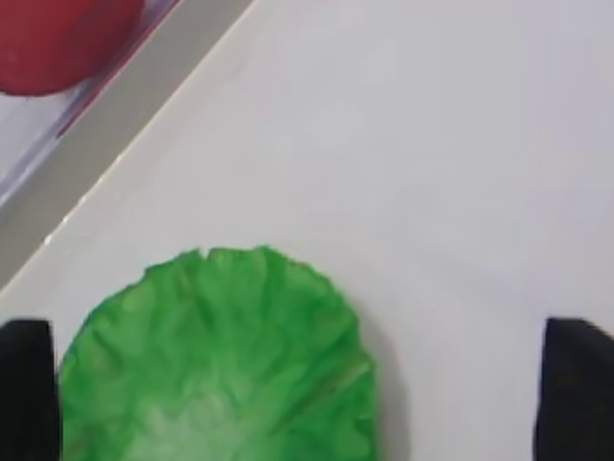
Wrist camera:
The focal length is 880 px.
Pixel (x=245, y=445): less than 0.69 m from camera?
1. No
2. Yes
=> 2
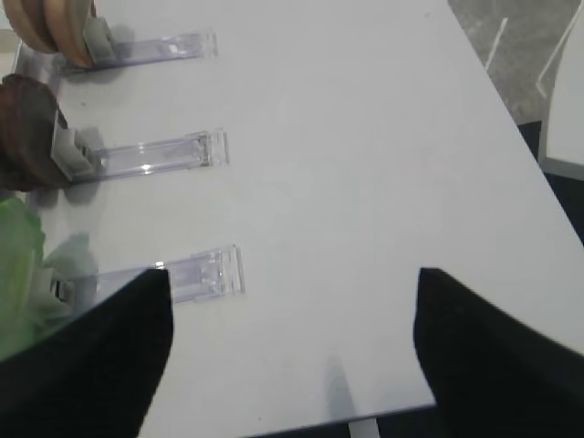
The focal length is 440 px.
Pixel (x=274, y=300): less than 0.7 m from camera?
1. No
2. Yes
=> 2
